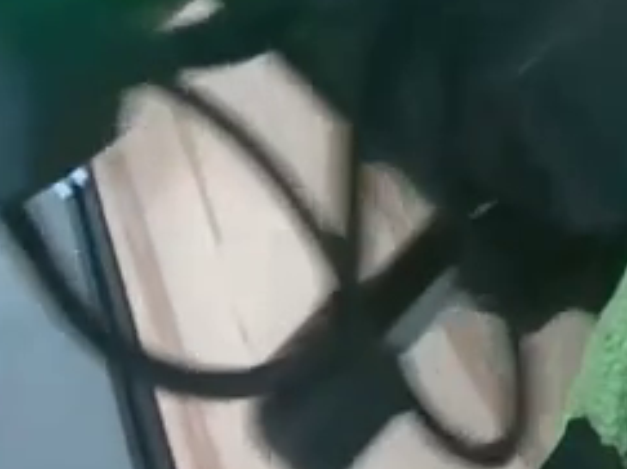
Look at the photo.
- Estimate depth: pixel (450, 400).
- 275 mm
- In terms of distance to the camera, which is greater: pixel (73, 184) or pixel (589, 300)?
- pixel (73, 184)
- What's the as-the-crow-flies distance from pixel (491, 271) to pixel (450, 400)?
- 107 mm
- Of pixel (491, 271) and pixel (197, 413), which sits deeper in the scene?
- pixel (197, 413)
- Work out how far pixel (556, 398) is from the camera's viewpoint.
- 248 mm
